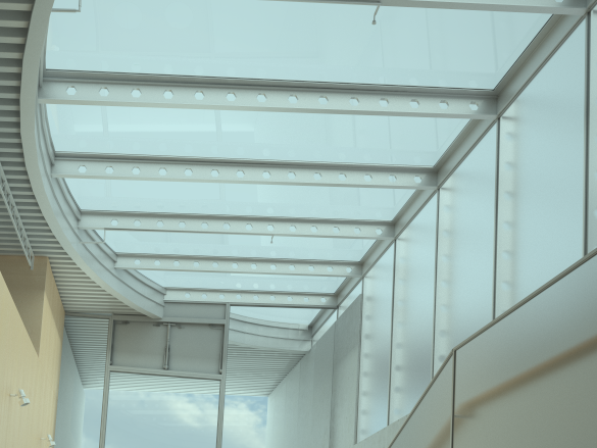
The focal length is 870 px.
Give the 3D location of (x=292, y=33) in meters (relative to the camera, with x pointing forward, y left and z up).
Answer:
(8.28, 0.08, 1.57)

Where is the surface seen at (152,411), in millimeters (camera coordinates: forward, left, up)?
(14357, 2443, -3069)

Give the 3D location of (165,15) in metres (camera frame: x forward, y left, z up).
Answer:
(7.94, 1.13, 1.67)

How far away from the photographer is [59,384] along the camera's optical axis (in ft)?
46.7

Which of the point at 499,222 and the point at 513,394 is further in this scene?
the point at 499,222

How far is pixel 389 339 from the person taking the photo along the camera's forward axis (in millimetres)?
12094

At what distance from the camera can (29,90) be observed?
7.82m

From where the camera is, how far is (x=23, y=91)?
7823 millimetres

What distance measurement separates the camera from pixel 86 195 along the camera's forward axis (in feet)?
37.2

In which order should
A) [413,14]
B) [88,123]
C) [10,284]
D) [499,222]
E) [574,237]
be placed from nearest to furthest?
1. [574,237]
2. [413,14]
3. [499,222]
4. [88,123]
5. [10,284]

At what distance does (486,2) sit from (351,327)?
24.2 ft

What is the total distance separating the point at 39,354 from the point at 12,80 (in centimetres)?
479

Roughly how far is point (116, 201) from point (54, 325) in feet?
9.04

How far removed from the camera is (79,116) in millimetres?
9452

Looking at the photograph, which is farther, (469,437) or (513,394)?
(469,437)

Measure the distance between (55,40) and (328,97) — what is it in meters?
2.62

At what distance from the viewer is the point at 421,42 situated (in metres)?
8.54

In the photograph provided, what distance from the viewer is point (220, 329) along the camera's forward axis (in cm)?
1518

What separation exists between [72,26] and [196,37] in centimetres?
106

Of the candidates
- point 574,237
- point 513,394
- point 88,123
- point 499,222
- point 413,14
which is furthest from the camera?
point 88,123

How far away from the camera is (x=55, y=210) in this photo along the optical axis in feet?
34.5

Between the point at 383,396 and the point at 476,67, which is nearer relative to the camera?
the point at 476,67

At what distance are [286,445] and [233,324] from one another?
2.31 meters
